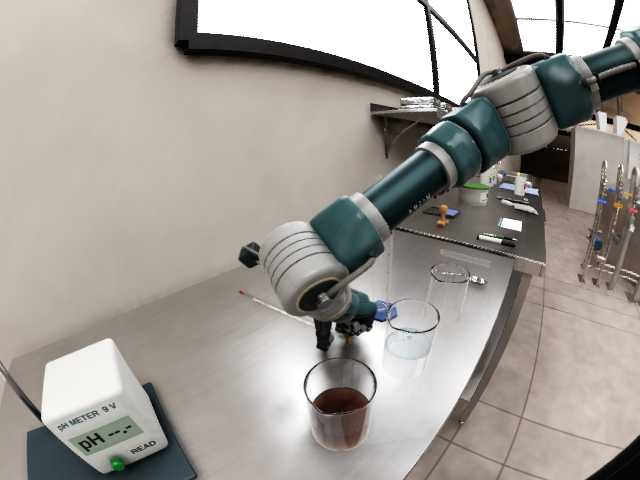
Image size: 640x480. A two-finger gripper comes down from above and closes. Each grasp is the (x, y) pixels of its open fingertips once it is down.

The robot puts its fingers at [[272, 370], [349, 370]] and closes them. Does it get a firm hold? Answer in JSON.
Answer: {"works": false, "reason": "finger_hits_object"}

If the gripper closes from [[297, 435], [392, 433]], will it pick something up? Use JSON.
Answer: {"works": false, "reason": "slips"}

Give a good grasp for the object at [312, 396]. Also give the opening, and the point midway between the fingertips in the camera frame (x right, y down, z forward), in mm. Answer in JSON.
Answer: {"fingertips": [[302, 422], [379, 420]], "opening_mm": 90, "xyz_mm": [24, 212, 253]}

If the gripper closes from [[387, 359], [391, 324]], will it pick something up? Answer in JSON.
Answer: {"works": true}

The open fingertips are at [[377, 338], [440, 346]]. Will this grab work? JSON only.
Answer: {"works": true}

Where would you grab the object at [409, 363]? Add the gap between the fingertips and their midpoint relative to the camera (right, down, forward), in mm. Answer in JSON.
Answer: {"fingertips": [[378, 336], [436, 349]], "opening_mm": 80, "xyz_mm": [111, 132, 304]}

